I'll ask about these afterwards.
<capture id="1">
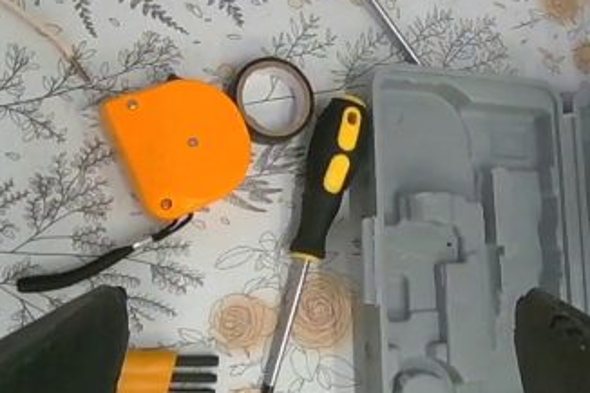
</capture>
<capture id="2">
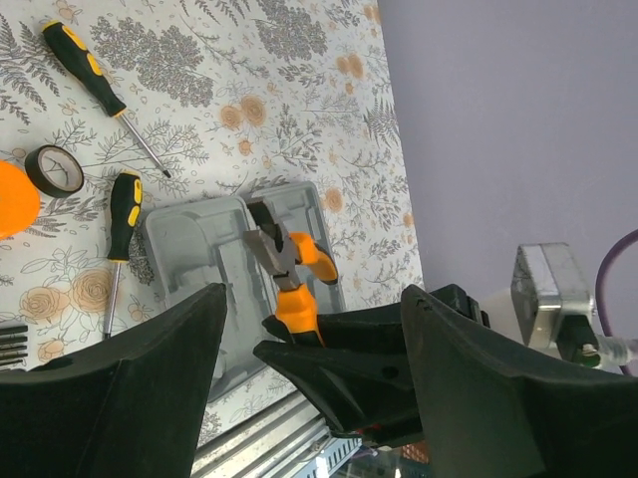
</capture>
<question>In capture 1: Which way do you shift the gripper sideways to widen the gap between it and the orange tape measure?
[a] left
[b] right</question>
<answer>b</answer>
